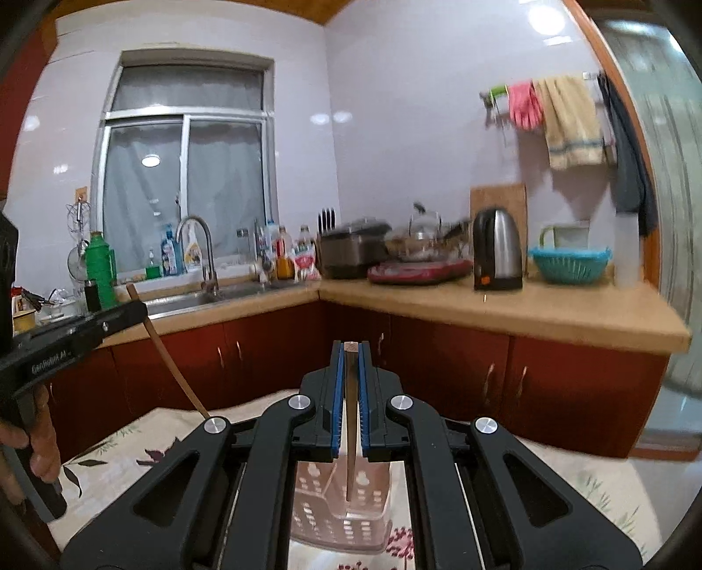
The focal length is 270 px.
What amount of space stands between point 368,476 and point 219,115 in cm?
185.8

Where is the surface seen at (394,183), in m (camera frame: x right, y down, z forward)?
(0.233, -0.536, 1.382)

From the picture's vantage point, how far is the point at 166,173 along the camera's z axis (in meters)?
1.237

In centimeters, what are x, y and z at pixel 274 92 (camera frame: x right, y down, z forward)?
(-50.7, -124.9, 140.9)

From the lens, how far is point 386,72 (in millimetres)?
1233

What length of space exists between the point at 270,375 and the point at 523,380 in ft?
2.664

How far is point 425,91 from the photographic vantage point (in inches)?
42.81

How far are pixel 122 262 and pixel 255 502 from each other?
1.692 metres

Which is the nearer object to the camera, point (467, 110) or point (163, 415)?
point (163, 415)

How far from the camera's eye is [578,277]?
0.564m

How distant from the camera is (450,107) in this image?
101.5 cm

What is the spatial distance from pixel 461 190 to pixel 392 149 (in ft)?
1.621

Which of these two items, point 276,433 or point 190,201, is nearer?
point 276,433

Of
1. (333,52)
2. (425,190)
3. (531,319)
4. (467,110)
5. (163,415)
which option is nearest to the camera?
(531,319)

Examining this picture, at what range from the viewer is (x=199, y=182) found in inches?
53.98

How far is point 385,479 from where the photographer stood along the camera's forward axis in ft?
0.720

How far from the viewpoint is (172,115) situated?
3.704ft

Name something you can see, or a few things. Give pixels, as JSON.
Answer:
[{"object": "floral tablecloth", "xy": [114, 452]}]
